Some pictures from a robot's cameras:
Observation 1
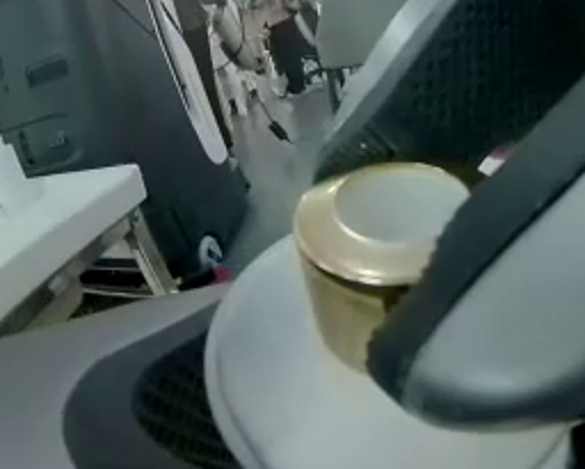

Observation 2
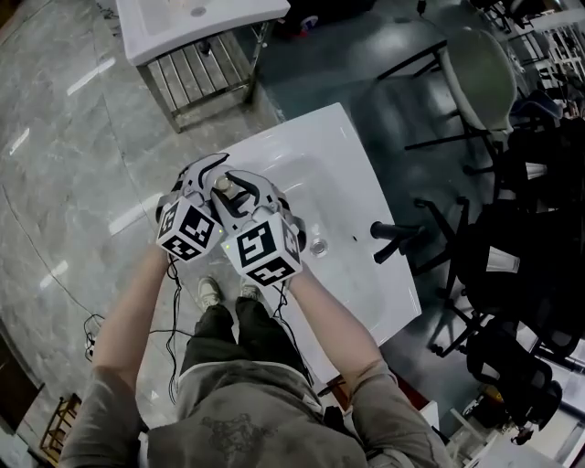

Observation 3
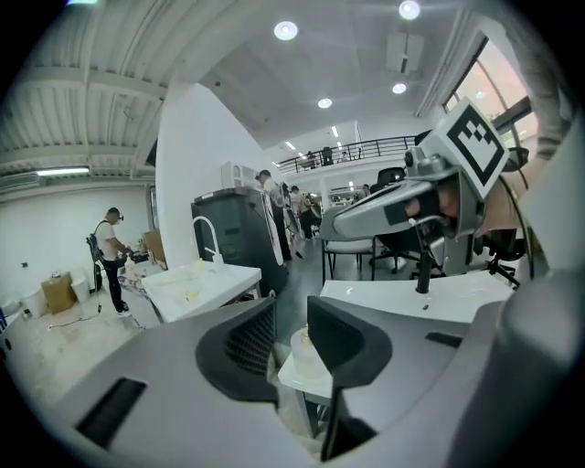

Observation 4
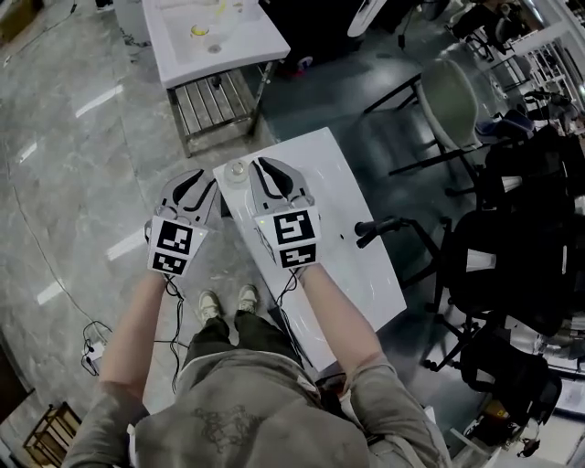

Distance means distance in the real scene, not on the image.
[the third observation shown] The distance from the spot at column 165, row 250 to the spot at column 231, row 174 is 1.816 m.
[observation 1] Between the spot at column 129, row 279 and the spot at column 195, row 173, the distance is 0.488 m.
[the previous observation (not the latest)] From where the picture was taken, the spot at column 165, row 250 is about 0.892 m away.
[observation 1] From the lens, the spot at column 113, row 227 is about 0.533 m away.
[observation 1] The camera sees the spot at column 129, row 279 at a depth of 0.721 m.
